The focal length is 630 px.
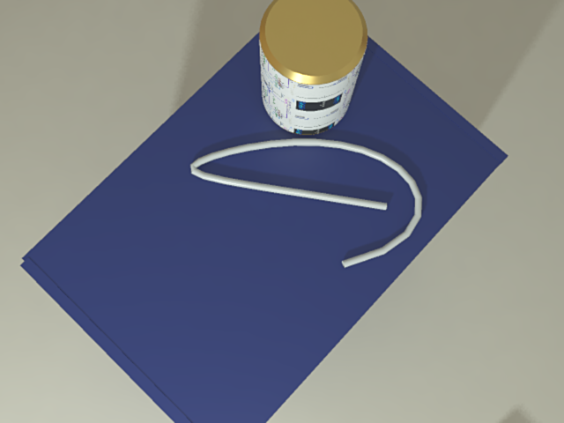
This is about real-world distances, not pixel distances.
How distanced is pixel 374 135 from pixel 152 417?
528 millimetres

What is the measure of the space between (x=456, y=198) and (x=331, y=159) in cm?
10.7

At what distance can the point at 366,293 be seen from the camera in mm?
499

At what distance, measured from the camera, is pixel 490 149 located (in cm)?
52.5

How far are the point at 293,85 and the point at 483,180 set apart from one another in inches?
7.55

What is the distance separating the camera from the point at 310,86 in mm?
426

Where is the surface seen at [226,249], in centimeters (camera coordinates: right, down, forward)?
(-4.5, 3.1, 50.5)

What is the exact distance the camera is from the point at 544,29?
3.189ft

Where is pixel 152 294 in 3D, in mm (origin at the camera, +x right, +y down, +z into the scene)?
(-102, 65, 497)

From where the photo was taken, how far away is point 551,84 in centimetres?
95.3

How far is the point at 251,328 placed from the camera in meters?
0.492

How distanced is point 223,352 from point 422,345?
17.93 inches

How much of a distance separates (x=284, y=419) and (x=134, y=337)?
1.365ft

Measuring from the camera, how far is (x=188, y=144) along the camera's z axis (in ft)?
1.717

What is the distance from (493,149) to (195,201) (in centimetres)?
25.0

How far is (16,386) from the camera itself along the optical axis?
33.51 inches

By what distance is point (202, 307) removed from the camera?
49.5cm

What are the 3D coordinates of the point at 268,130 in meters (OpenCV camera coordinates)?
(-0.011, -0.067, 0.527)
